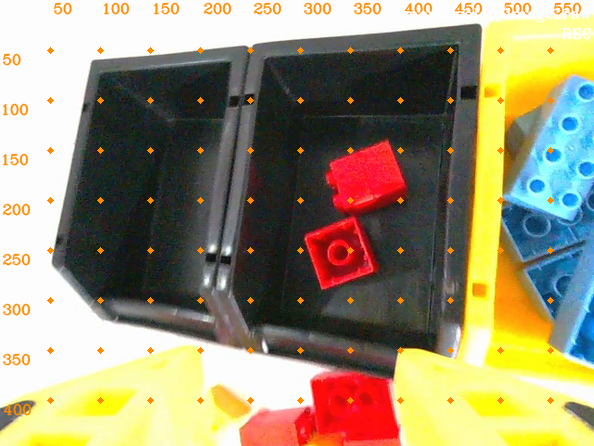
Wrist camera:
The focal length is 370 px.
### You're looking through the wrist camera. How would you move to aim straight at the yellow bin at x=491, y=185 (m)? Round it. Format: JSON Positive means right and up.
{"right_m": 0.08, "up_m": 0.02}

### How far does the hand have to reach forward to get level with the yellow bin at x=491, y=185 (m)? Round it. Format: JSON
{"result_m": 0.08}

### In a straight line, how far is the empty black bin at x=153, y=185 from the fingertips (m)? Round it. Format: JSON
{"result_m": 0.25}

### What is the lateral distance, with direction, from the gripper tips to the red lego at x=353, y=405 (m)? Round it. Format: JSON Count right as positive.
{"right_m": 0.03}

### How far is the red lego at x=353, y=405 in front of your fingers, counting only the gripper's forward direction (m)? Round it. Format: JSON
{"result_m": 0.08}

